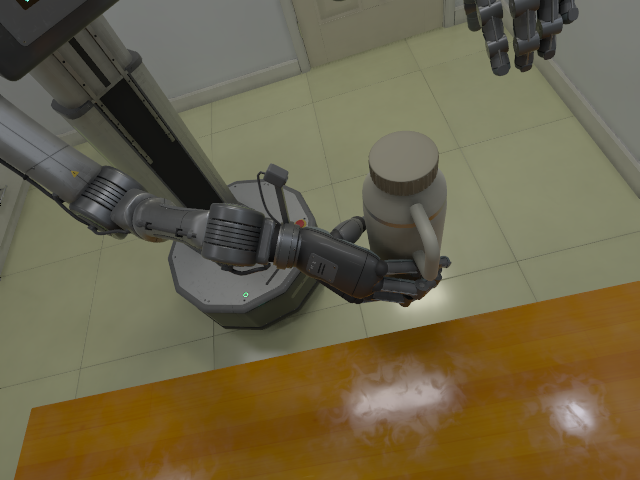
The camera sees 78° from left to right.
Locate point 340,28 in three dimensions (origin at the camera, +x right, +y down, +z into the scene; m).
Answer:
(0.112, -1.160, 2.157)

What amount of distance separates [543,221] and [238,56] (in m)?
1.760

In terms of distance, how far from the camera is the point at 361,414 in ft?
2.023

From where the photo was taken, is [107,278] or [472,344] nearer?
[472,344]

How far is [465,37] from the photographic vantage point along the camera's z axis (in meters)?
2.159

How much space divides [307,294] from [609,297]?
1008mm

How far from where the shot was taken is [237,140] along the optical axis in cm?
216.3

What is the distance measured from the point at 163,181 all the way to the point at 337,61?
154.2 cm

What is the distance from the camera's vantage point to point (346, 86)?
7.154ft

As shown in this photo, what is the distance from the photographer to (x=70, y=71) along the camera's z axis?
0.865m

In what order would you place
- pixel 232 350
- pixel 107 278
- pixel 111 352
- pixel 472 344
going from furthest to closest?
pixel 107 278 > pixel 111 352 > pixel 232 350 > pixel 472 344

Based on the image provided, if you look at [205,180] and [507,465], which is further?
[205,180]

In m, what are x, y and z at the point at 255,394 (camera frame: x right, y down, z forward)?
(-0.110, 0.264, 0.671)

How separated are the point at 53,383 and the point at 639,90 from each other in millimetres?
2493

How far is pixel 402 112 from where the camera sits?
1.978 metres

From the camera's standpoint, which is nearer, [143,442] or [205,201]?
[143,442]

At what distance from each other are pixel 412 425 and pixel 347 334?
2.863 ft

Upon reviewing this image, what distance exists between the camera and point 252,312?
1.353 meters

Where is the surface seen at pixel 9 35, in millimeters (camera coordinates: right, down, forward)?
(-479, -315, 607)

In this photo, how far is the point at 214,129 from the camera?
2257mm

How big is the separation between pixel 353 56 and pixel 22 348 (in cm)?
225.7

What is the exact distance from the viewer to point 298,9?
203.9cm

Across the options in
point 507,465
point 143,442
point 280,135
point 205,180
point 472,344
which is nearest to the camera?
point 507,465
